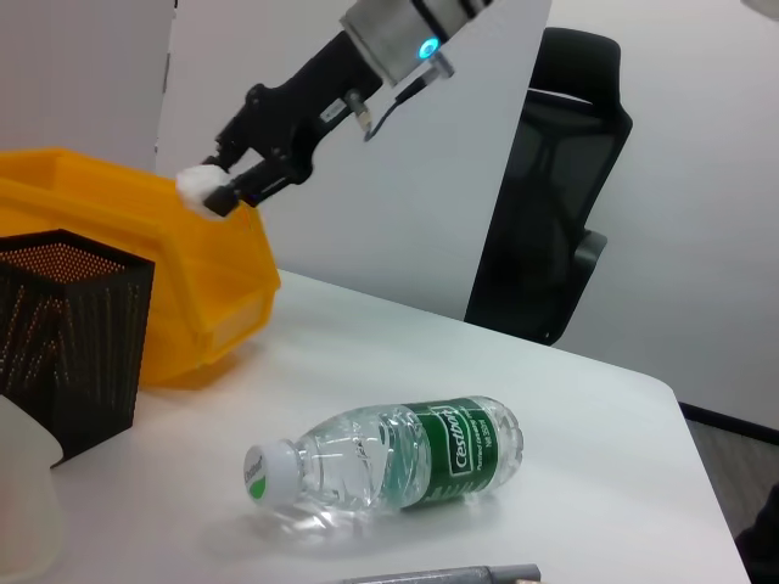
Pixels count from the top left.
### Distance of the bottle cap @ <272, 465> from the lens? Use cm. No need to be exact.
38 cm

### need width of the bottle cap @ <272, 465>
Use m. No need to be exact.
0.03 m

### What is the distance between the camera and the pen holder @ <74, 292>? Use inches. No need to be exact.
15 in

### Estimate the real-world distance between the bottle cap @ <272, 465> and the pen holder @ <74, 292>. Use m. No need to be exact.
0.13 m

